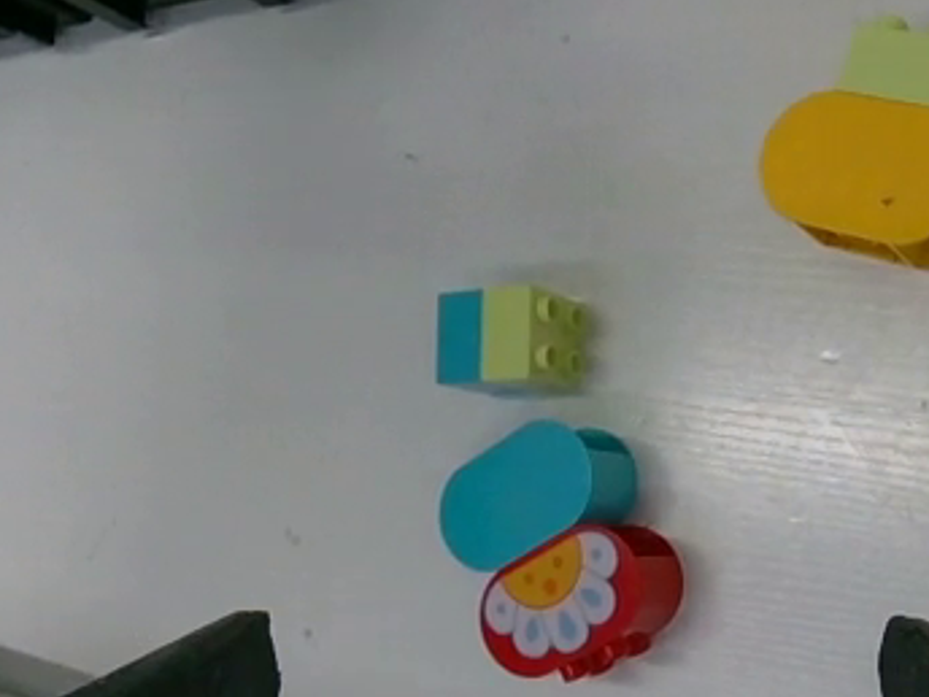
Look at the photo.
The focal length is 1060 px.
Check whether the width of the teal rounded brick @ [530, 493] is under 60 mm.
Yes.

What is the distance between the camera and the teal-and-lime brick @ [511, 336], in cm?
35.1 cm.

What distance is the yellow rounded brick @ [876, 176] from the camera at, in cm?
29.4 cm.

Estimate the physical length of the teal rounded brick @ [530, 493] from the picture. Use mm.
69 mm.

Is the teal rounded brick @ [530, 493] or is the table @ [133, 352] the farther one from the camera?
The table.

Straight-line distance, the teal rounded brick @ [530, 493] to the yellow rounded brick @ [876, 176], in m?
0.143 m.

